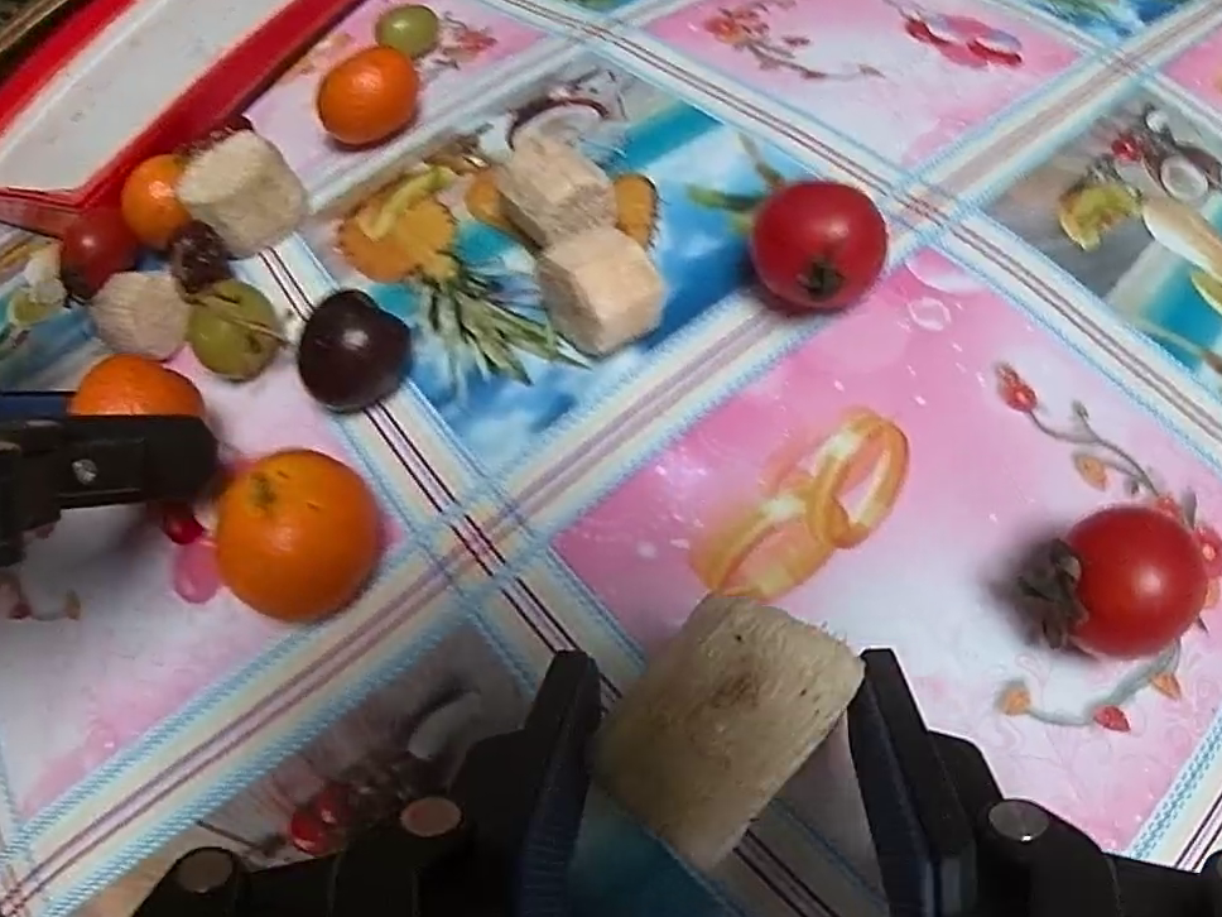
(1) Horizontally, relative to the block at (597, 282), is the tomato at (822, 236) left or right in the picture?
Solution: Right.
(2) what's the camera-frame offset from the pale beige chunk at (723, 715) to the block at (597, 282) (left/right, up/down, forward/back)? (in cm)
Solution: Left by 2.6 centimetres, up by 7.2 centimetres, forward by 5.7 centimetres.
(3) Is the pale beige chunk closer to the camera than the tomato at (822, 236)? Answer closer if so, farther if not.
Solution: Closer.
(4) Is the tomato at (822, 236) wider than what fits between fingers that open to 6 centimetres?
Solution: No.
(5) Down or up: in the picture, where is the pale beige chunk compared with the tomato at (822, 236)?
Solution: Down.
